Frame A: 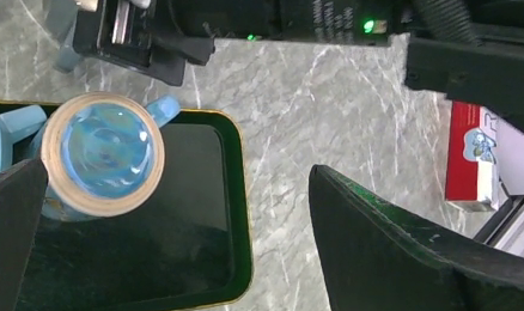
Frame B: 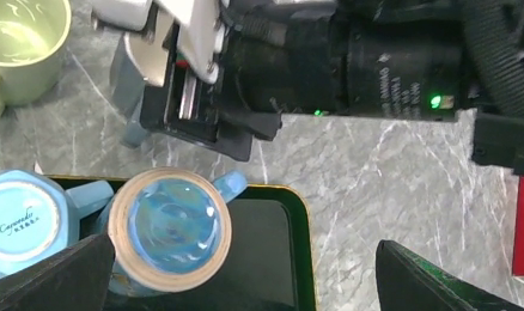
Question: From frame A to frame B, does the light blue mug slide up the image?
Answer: No.

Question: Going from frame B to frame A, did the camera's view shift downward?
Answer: Yes.

